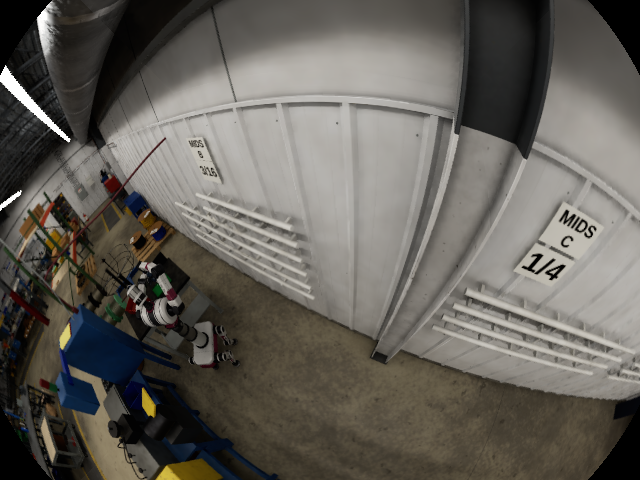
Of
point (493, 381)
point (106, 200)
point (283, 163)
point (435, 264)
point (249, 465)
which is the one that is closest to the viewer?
point (435, 264)

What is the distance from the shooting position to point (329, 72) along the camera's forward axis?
1.970ft

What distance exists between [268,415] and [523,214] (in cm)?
281.4

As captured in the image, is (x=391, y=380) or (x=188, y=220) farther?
(x=188, y=220)

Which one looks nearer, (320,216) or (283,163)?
(283,163)

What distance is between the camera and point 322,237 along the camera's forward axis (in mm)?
1366

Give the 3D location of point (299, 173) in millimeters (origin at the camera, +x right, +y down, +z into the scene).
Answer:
(-102, -332, 1045)

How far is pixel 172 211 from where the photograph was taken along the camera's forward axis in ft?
10.439

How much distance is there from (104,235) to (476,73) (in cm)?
899.0

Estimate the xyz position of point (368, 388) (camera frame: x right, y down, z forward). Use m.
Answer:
(0.540, 1.652, 1.982)

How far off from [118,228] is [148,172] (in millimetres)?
4542

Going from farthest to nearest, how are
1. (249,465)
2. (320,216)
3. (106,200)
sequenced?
1. (106,200)
2. (249,465)
3. (320,216)

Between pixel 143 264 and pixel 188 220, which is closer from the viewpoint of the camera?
pixel 143 264

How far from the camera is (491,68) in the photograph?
0.266 meters

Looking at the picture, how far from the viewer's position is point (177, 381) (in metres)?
2.108

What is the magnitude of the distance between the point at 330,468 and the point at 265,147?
2.954 meters

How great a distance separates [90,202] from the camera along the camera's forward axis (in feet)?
20.076

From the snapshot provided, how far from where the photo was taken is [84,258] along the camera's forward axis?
424.8 centimetres

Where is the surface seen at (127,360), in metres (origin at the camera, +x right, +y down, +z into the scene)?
(-2.162, 1.354, 1.474)

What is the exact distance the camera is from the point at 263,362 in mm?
2309

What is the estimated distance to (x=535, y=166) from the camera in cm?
42.2

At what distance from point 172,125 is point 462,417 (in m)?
4.077

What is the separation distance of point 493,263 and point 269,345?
2522 mm
